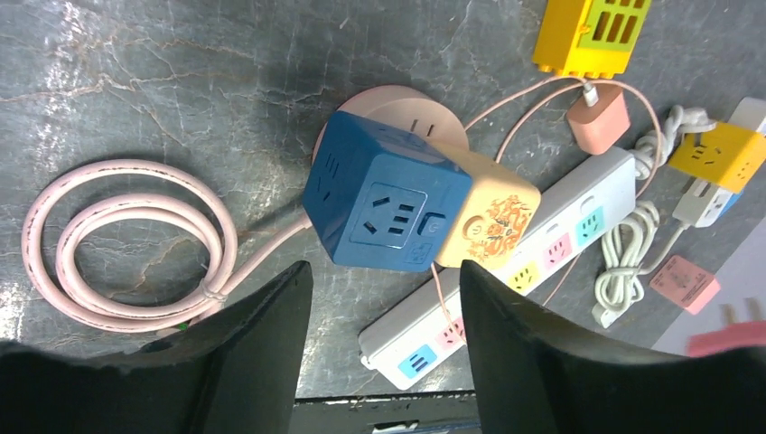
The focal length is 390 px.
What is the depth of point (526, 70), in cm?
28.6
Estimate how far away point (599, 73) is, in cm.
28.3
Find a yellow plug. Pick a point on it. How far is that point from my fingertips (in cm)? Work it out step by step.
Where the fingertips would meet: pixel (384, 267), depth ≈ 14.9 cm
Yellow plug: pixel (719, 155), depth ≈ 39.9 cm
Forward = object depth − fingertip depth = 39.9 − 14.9 = 25.0 cm
Right of the fingertips ≈ 34.3 cm
Down from the fingertips ≈ -8.3 cm
Distance = √(forward² + right² + down²) = √(25.0² + 34.3² + (-8.3)²) = 43.2 cm
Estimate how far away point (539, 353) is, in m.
0.070
